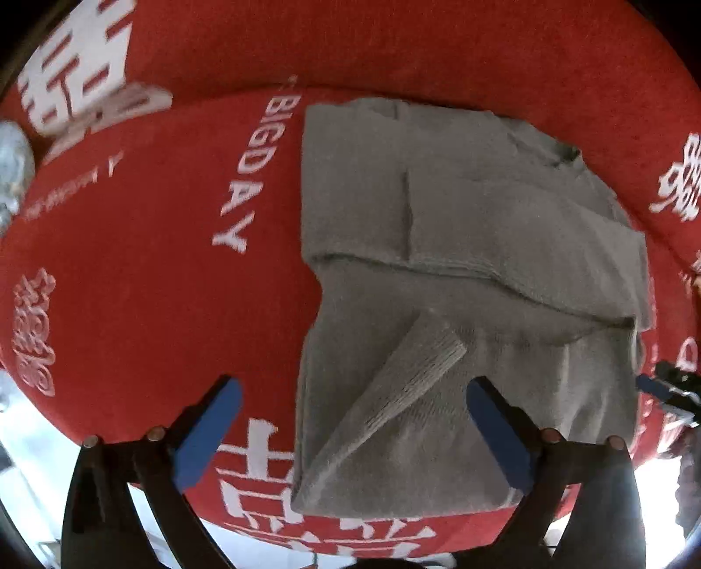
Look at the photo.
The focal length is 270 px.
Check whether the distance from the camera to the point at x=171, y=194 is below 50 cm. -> Yes.
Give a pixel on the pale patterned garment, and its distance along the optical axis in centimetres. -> I don't see a pale patterned garment.
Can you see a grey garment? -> Yes.
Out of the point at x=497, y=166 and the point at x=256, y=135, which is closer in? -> The point at x=497, y=166.
